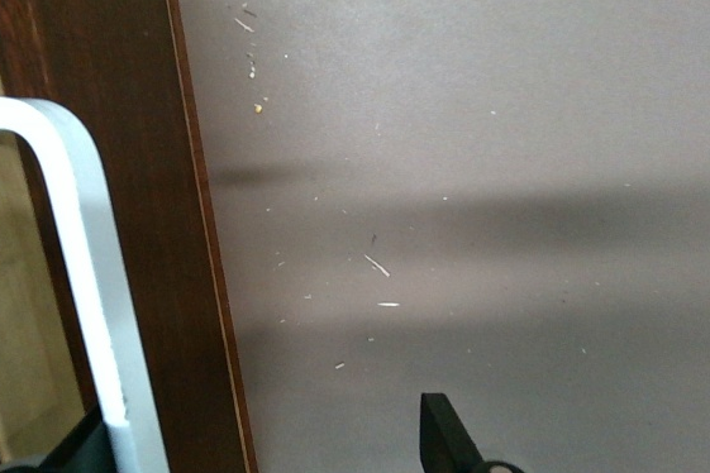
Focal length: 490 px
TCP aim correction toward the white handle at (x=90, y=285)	Left 1.7 in, up 2.0 in.
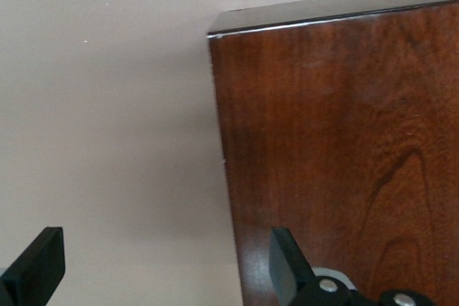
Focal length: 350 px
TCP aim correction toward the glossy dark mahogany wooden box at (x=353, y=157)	Right 5.9 in, up 0.3 in.
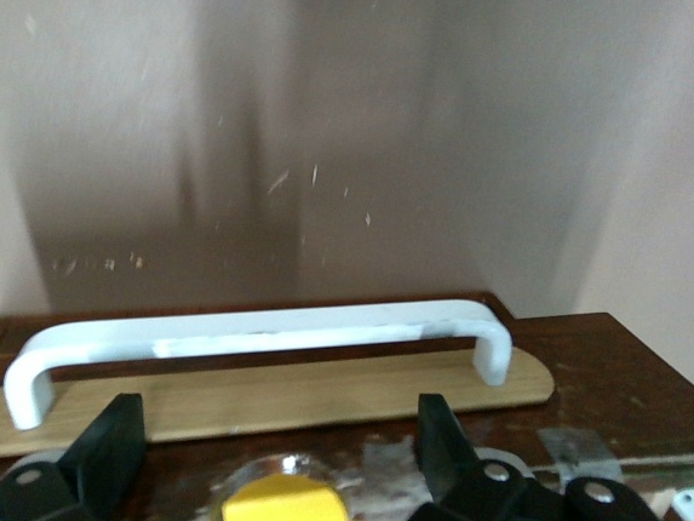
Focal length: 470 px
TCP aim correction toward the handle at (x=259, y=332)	Left 0.2 in, up 1.3 in.
